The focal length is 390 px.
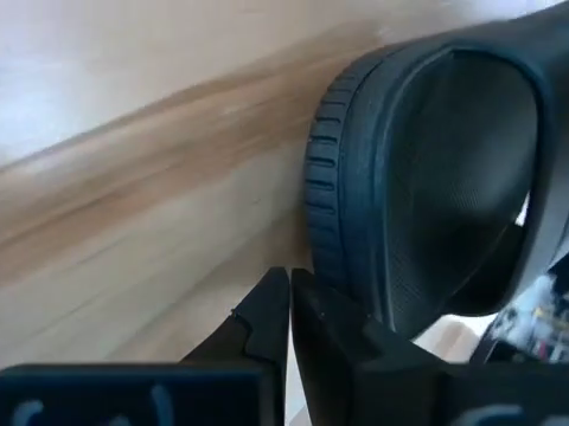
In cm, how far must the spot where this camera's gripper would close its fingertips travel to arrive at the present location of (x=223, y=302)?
2.6

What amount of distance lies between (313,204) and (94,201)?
0.197 ft

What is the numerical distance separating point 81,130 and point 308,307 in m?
0.060

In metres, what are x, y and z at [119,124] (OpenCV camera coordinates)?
(-0.036, -0.019, 0.081)

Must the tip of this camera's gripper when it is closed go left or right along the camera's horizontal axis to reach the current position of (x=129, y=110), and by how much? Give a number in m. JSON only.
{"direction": "left", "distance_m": 0.036}

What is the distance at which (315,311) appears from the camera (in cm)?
7.7

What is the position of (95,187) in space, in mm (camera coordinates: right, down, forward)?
(-41, -6, 81)

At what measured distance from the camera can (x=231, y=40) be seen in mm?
98

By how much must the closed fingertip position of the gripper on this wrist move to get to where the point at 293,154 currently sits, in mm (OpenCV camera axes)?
(1, -39, 18)

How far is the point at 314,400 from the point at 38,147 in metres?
0.075

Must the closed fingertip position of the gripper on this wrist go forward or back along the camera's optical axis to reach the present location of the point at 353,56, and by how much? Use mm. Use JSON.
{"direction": "forward", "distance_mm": 31}

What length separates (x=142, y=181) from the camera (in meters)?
0.089

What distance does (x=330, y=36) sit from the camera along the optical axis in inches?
5.03

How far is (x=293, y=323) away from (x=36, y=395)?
0.217 feet

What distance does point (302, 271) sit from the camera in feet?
0.338

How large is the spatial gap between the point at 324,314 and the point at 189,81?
6.2cm

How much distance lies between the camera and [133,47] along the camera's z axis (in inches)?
3.12

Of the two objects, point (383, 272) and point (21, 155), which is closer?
point (21, 155)

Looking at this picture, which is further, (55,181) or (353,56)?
(353,56)

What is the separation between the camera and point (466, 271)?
0.167 meters

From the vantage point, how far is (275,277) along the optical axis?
9.7cm

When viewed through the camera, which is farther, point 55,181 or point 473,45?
point 473,45

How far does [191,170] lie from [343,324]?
0.178ft

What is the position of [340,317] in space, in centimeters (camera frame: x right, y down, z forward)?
(1.1, 2.0, 7.4)

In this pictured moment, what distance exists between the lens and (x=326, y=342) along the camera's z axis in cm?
7.0
